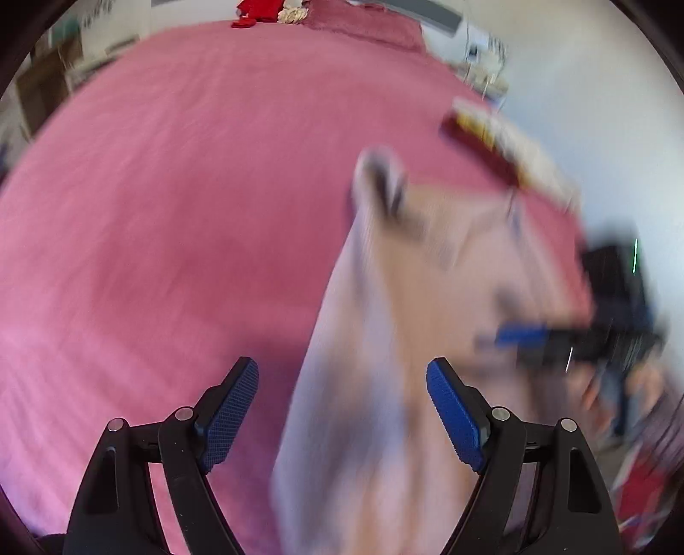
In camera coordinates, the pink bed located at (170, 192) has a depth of 9.4 in.
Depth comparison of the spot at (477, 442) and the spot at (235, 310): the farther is the spot at (235, 310).
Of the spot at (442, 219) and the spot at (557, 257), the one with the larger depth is the spot at (557, 257).
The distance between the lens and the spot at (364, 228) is 11.0 in.
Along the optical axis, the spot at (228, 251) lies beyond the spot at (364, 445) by 1.5 in.
